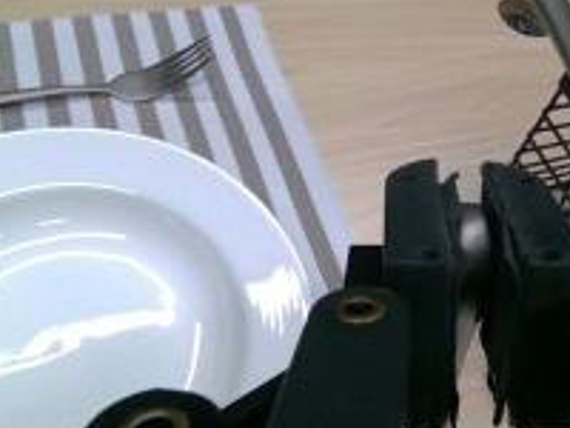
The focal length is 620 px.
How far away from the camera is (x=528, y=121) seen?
0.41 m

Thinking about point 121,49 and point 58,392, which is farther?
point 121,49

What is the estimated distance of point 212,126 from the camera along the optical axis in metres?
0.38

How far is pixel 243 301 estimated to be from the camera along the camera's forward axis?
296mm

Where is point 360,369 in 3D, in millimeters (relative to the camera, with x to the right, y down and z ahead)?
(8, 15, 62)

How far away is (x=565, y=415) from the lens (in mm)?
78

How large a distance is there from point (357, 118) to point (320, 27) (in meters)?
0.09

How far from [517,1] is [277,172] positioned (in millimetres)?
277

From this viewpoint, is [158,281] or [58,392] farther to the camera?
[158,281]

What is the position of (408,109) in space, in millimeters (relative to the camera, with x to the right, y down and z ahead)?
(83, -70, 406)

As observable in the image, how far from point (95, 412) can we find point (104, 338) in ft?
0.11

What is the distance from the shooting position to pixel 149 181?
1.051ft

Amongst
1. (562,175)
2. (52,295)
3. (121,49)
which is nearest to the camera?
(52,295)

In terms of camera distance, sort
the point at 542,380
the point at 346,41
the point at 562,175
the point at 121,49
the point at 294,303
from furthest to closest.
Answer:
the point at 346,41 > the point at 121,49 > the point at 562,175 > the point at 294,303 > the point at 542,380

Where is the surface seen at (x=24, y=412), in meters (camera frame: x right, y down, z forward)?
(-0.105, 0.081, 0.285)

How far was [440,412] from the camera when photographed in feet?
0.27

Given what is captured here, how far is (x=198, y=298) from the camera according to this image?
0.31 metres

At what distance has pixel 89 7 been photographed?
16.69 inches

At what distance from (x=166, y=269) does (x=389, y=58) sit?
218 millimetres

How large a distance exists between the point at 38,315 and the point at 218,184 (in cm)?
9.8

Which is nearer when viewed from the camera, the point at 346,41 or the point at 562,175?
the point at 562,175

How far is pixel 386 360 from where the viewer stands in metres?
0.06

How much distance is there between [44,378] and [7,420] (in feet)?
0.07
